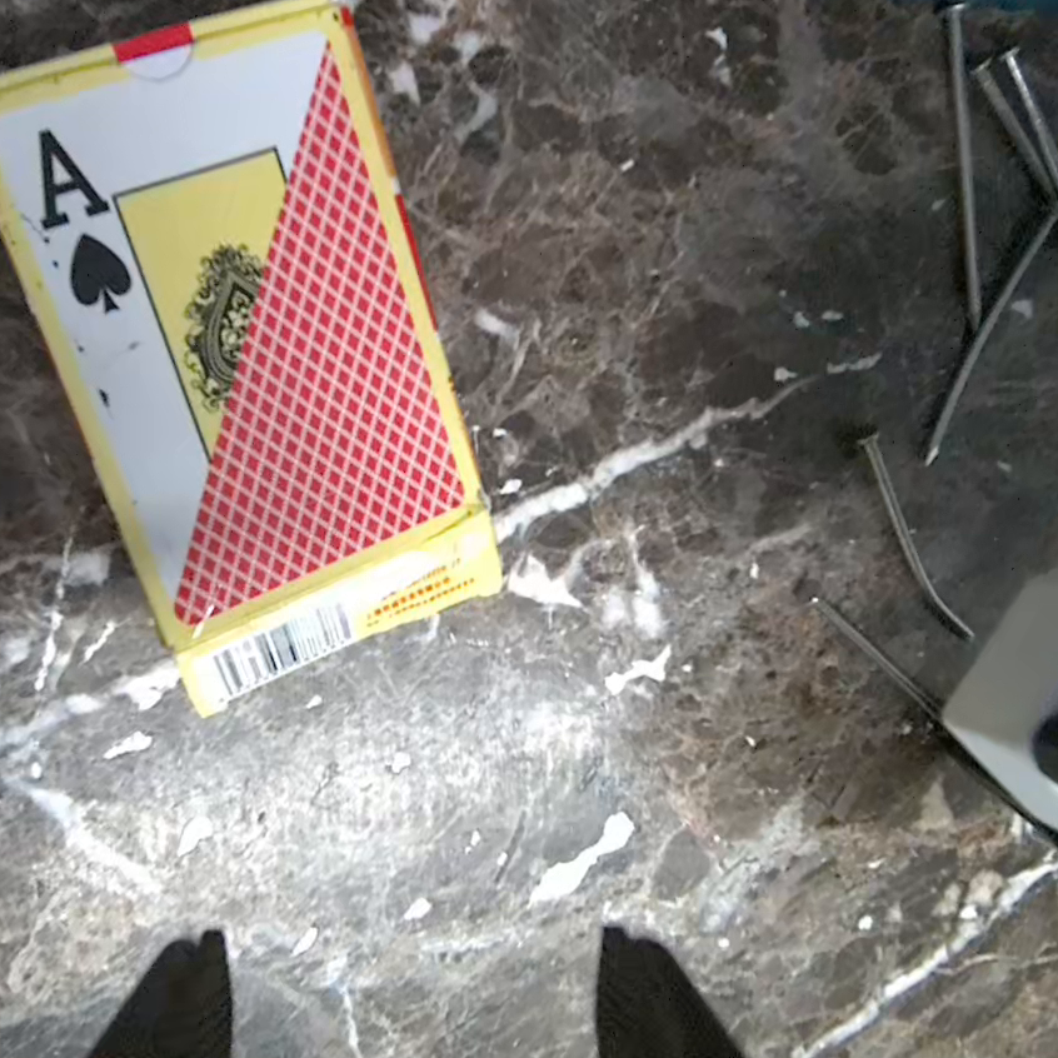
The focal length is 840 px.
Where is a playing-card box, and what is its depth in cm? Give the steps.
Location: (184, 159)
Endpoints: (72, 403), (419, 264)
Span in the image = sqrt((419 - 72)^2 + (403 - 264)^2) = 374 px
Real span ≈ 6.4 cm
Depth = focal length * real span / span in the image = 840 * 6.4 / 374 = 14.4 cm
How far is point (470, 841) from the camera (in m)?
0.194
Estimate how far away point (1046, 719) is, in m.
0.127
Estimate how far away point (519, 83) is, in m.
0.176
